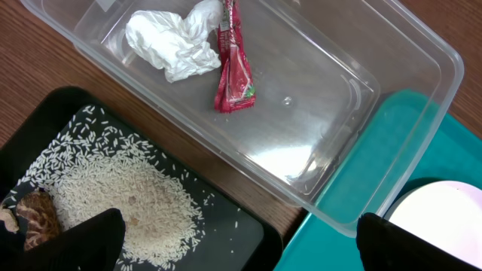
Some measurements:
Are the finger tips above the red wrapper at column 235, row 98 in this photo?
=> No.
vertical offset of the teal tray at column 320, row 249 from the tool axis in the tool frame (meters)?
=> 0.175 m down.
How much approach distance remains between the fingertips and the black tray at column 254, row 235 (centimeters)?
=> 13.0 cm.
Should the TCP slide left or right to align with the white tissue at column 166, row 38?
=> Left.
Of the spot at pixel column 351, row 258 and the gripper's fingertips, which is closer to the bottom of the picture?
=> The spot at pixel column 351, row 258.
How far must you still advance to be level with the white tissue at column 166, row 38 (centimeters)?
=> 16.5 cm.
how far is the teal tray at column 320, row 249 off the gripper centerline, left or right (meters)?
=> 0.093 m to the right.
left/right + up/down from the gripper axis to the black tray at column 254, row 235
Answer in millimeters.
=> 15 mm to the right; 153 mm down.
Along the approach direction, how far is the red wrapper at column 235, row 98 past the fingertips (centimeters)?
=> 16.9 cm.
